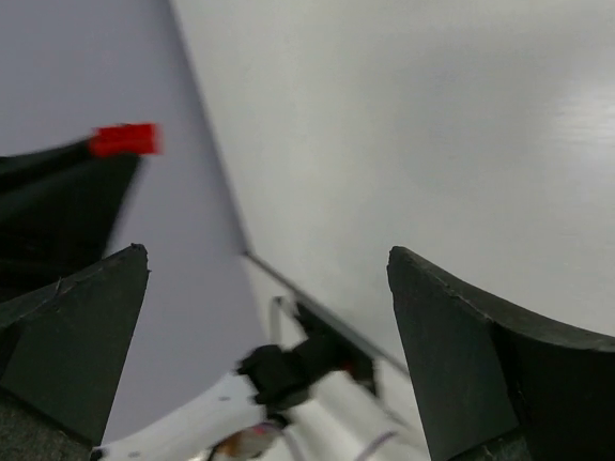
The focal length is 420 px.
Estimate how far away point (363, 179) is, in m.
0.408
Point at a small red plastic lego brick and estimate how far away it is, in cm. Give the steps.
Pixel: (138, 139)
Opposite edges: (88, 142), (161, 138)
Span in the image = √((161 - 88)² + (142 - 138)²) = 73 px
True span ≈ 3.7 cm
Depth = focal length · true span / span in the image = 420 · 3.7 / 73 = 21.3 cm
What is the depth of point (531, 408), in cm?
6.3
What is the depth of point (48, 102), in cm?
63.6
